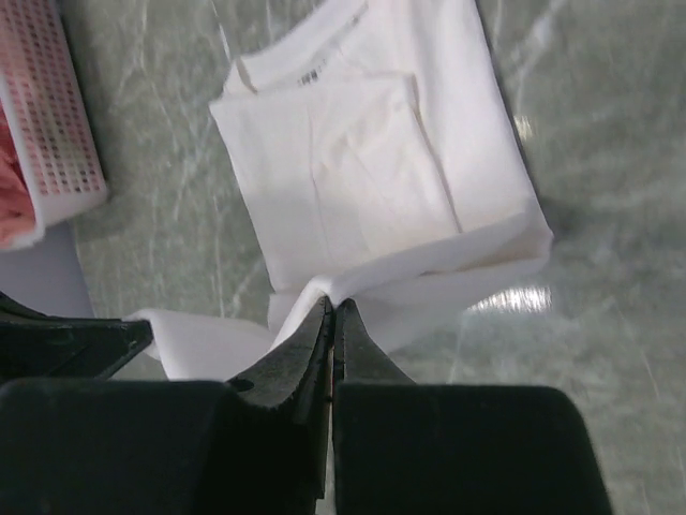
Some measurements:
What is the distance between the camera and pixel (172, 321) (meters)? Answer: Approximately 0.282 metres.
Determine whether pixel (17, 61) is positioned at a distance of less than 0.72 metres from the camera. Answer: yes
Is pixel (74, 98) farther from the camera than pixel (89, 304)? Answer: no
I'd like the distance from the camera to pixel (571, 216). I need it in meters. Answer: Approximately 0.264 metres.
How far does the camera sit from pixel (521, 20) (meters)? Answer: 0.255 metres or so.
